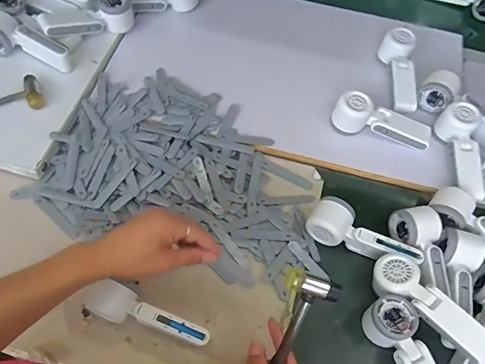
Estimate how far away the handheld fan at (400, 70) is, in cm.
73.3
